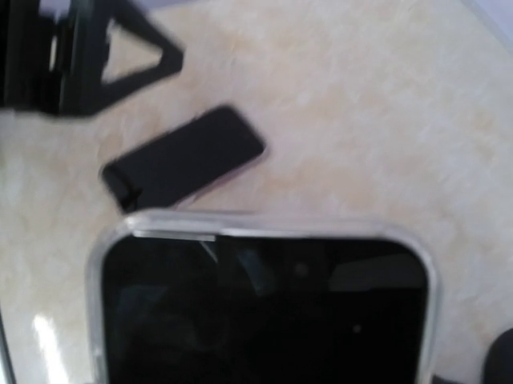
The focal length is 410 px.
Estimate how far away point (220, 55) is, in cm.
45.3
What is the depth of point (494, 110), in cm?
46.3
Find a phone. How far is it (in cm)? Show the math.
Position in the image: (173, 168)
Edges: (116, 198), (251, 127)
Size in pixels = sqrt((251 - 116)^2 + (198 - 127)^2) = 153 px
Physical size ≈ 14.4 cm
Depth = focal length * physical size / size in pixels = 410 * 14.4 / 153 = 38.6 cm
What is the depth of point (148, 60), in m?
0.440
